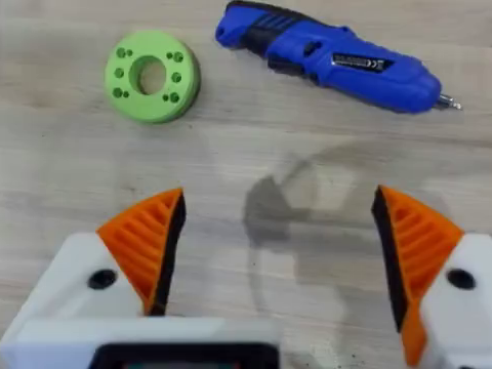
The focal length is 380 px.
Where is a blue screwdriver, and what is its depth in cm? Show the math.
Position in the image: (338, 56)
Edges: (332, 87), (351, 31)
Size in the image = √((351 - 332)² + (87 - 31)²) = 59 px
True size ≈ 5.1 cm
Distance = focal length × true size / size in the image = 380 × 5.1 / 59 = 32.8 cm
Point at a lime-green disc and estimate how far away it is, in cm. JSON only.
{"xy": [153, 76], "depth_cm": 37.7}
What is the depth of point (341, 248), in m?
0.362
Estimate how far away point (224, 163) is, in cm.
37.4
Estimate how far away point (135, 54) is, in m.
0.359
